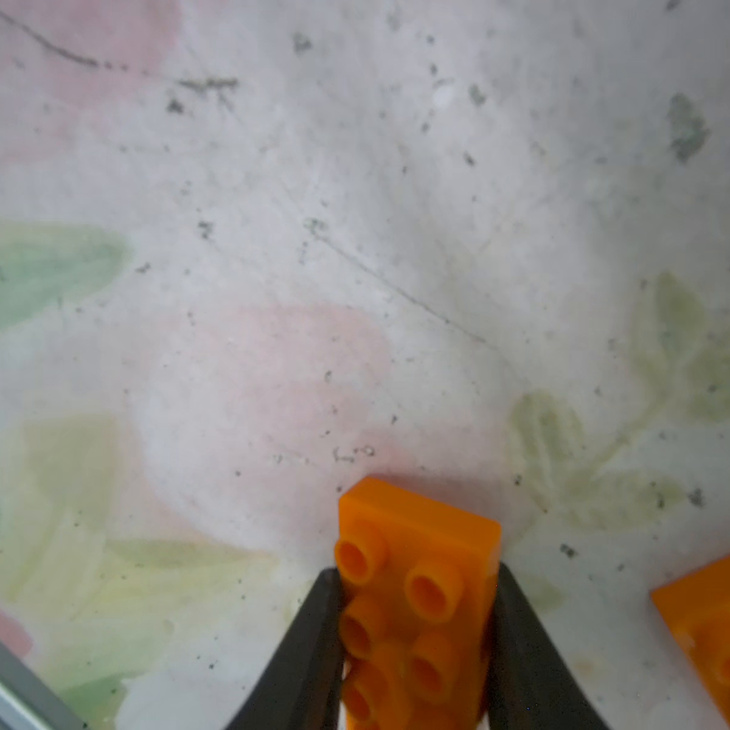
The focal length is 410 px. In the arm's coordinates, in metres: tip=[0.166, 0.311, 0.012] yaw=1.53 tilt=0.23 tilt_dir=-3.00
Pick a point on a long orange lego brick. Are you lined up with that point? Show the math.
Long orange lego brick: pixel (420, 555)
Where the gripper would land: (410, 590)
Error right in the image ~ 0.002 m
Error up in the image ~ 0.019 m
Image right, in the arm's axes = (cos(yaw), sin(yaw)) = (cos(1.53), sin(1.53)) = (0.041, 0.999)
Image up, in the arm's axes = (-sin(yaw), cos(yaw)) = (-0.999, 0.041)
Move = error right * image right + error up * image up = 0.002 * (0.041, 0.999) + 0.019 * (-0.999, 0.041) = (-0.019, 0.003) m
Target = tip + move = (0.166, 0.311) + (-0.019, 0.003) = (0.147, 0.314) m
Length of the move = sqrt((-0.019)**2 + 0.003**2) = 0.019 m
Lined up (within 0.02 m)? 0.019 < 0.02, so yes
